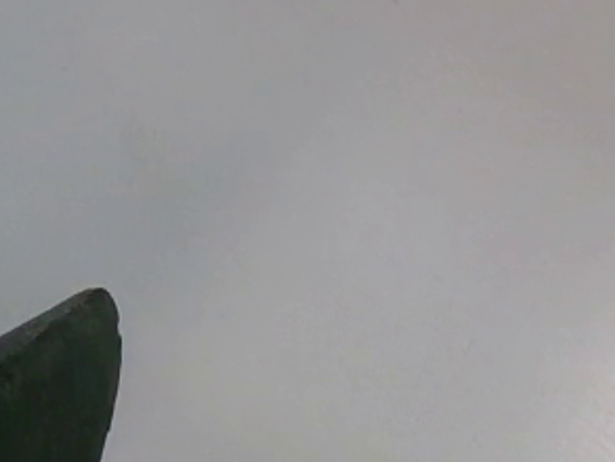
| the surface at x=139, y=374 distance to camera | 32.2 cm |
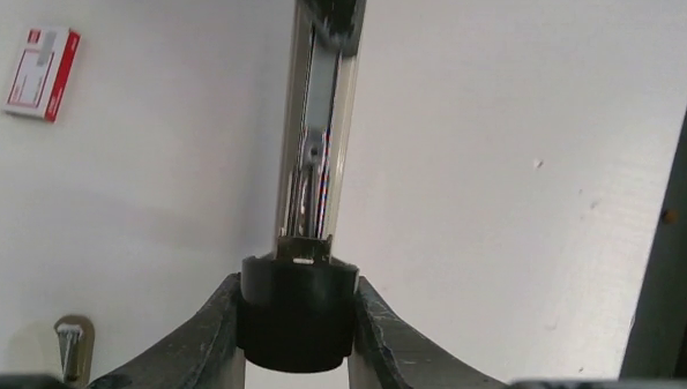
| the surface at x=390, y=255 distance to camera | 30.1 cm |
